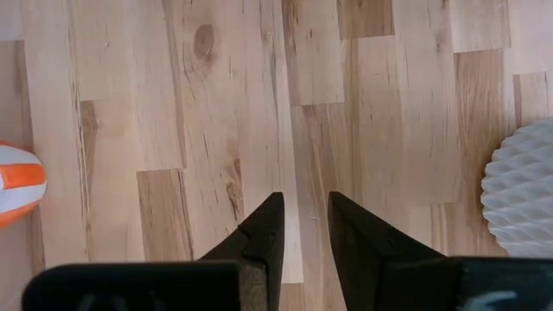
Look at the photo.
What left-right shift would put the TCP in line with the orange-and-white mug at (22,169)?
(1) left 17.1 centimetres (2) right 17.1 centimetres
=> 1
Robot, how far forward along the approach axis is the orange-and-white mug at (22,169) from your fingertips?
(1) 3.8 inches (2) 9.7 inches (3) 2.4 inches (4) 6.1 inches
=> 3
